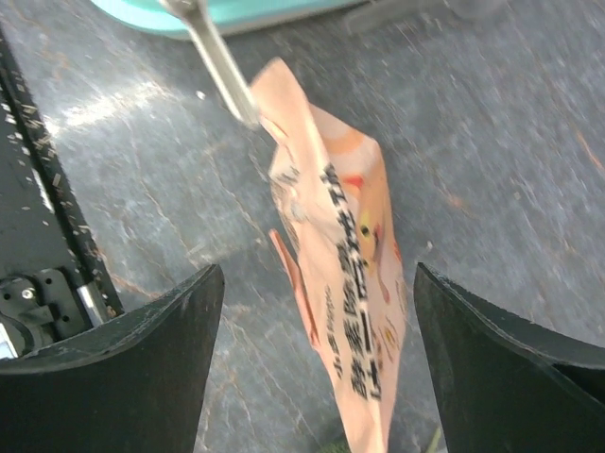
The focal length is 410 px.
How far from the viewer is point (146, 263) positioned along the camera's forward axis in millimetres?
422

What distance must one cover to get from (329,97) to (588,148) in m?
0.309

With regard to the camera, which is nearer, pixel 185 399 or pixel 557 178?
pixel 185 399

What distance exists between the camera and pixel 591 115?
1.484 feet

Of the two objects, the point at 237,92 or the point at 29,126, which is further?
the point at 29,126

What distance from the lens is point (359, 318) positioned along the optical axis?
253 millimetres

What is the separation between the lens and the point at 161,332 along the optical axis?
0.094 meters

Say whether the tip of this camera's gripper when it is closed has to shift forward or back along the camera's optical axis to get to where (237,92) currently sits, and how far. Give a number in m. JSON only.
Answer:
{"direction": "forward", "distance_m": 0.043}

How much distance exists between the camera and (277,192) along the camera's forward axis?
0.369m

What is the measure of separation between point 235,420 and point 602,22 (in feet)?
1.997

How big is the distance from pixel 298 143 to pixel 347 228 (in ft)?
0.230

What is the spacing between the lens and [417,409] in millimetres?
456

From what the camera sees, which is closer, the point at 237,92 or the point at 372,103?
the point at 237,92

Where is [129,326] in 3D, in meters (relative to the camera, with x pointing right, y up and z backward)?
(-0.039, -0.022, -0.093)

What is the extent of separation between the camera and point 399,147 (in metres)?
0.436

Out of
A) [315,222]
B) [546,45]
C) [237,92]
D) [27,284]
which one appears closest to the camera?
[237,92]

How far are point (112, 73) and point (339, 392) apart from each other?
0.364 meters

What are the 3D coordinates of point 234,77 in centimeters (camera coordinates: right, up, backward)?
(-3.1, 7.0, -19.3)

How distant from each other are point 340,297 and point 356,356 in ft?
0.133

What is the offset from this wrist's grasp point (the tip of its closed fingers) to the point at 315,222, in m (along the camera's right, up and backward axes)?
(0.003, 0.021, -0.126)

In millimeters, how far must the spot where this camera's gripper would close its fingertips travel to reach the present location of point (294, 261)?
285

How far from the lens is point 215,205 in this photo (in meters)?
0.424

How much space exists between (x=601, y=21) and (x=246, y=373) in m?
0.563

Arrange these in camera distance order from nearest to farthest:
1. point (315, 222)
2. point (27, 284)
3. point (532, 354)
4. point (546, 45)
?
1. point (532, 354)
2. point (315, 222)
3. point (27, 284)
4. point (546, 45)

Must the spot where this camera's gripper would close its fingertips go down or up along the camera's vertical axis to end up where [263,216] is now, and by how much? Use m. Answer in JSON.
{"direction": "up", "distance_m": 0.028}

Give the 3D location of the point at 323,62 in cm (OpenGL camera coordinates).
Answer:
(2.3, 17.1, -42.4)

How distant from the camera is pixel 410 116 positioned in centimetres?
43.5
